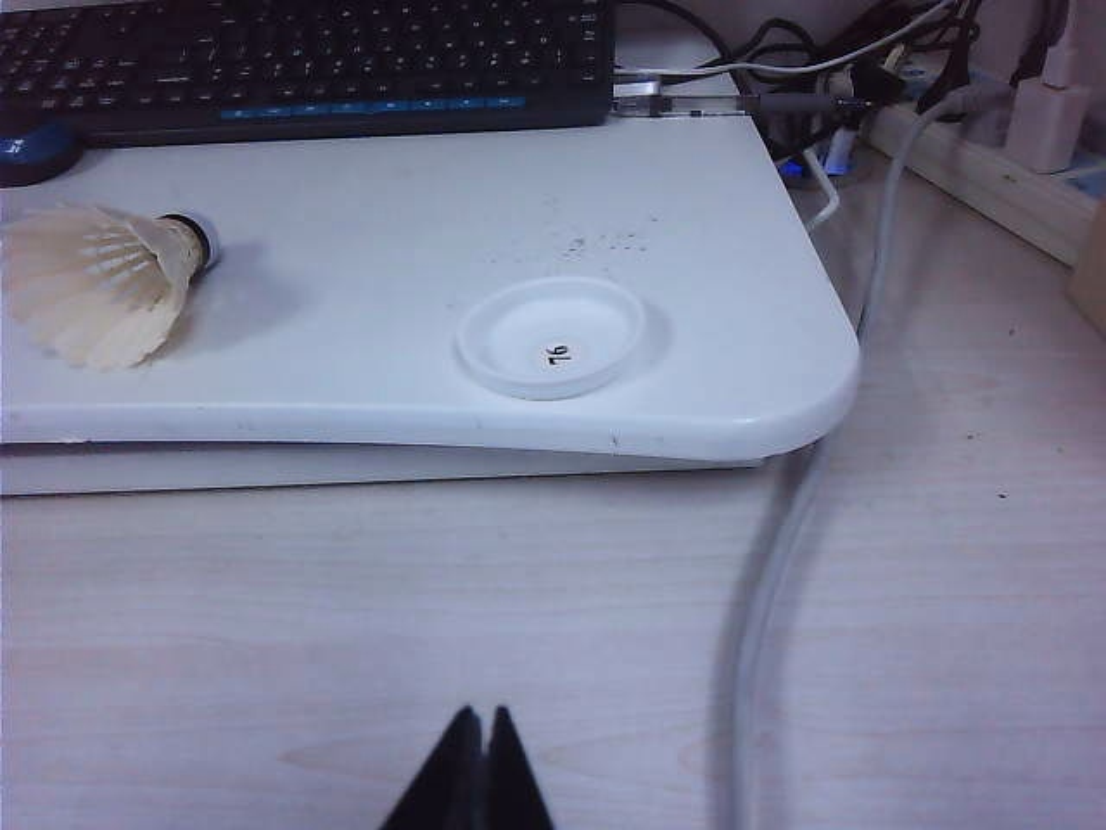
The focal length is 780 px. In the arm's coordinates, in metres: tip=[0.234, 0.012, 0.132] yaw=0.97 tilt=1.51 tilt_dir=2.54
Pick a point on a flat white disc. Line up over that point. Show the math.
Flat white disc: pixel (553, 338)
Going straight down, the gripper lands: below the picture
Error right in the picture ≈ -0.001 m
Error up in the picture ≈ 0.194 m
Picture right, in the arm's axes = (cos(yaw), sin(yaw)) = (cos(0.97), sin(0.97)) = (0.565, 0.825)
Picture up, in the arm's axes = (-sin(yaw), cos(yaw)) = (-0.825, 0.565)
Move = error right · picture right + error up · picture up = -0.001 · (0.565, 0.825) + 0.194 · (-0.825, 0.565) = (-0.161, 0.109) m
Goal = tip + move = (0.234, 0.012) + (-0.161, 0.109) = (0.073, 0.121) m
Length of the move = √((-0.161)² + 0.109²) = 0.194 m
Lined up before moving (within 0.02 m)? 0.194 ≥ 0.02, so no
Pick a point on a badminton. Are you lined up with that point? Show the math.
Badminton: pixel (95, 279)
Going straight down, the gripper lands: below the picture
Error right in the picture ≈ -0.171 m
Error up in the picture ≈ 0.210 m
Picture right, in the arm's axes = (cos(yaw), sin(yaw)) = (cos(0.97), sin(0.97)) = (0.565, 0.825)
Picture up, in the arm's axes = (-sin(yaw), cos(yaw)) = (-0.825, 0.565)
Move = error right · picture right + error up · picture up = -0.171 · (0.565, 0.825) + 0.210 · (-0.825, 0.565) = (-0.270, -0.022) m
Goal = tip + move = (0.234, 0.012) + (-0.270, -0.022) = (-0.036, -0.010) m
Length of the move = √((-0.270)² + (-0.022)²) = 0.271 m
Lined up (within 0.02 m)? 0.271 ≥ 0.02, so no
